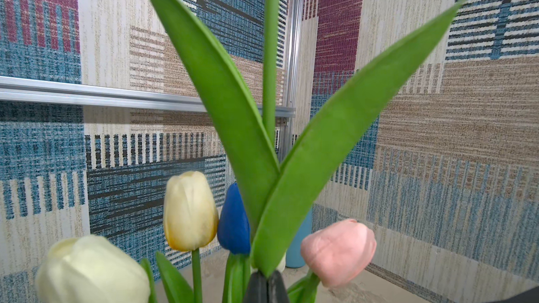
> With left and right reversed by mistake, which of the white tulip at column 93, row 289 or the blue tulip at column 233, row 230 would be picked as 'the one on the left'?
The blue tulip.
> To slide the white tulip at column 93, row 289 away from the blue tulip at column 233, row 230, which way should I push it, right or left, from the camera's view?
Left.
